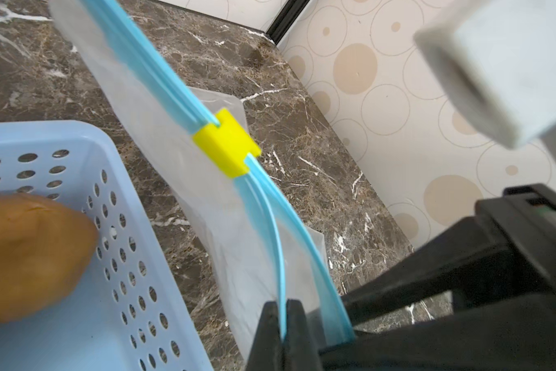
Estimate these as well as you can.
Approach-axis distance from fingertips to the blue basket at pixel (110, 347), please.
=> Along the tool axis, the blue basket at pixel (110, 347) sits beyond the tool tip by 4.6 cm.
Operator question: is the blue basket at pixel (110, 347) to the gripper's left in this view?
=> Yes.
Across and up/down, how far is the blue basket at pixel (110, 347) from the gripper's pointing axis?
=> The alignment correction needed for the blue basket at pixel (110, 347) in the gripper's own frame is 11.1 cm left and 9.5 cm down.
